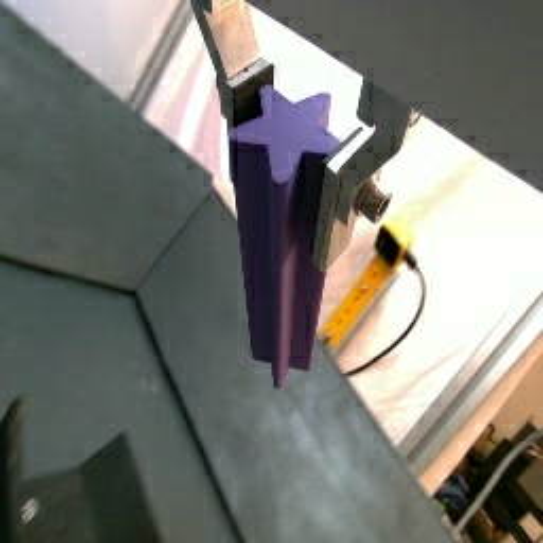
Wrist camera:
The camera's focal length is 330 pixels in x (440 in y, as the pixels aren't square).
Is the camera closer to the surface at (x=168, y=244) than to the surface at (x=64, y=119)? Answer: no
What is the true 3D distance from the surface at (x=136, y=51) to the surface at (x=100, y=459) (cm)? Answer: approximately 89.5 cm
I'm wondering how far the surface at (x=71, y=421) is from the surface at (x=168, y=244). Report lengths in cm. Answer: approximately 28.8 cm
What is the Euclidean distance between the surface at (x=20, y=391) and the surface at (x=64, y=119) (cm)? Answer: approximately 25.9 cm
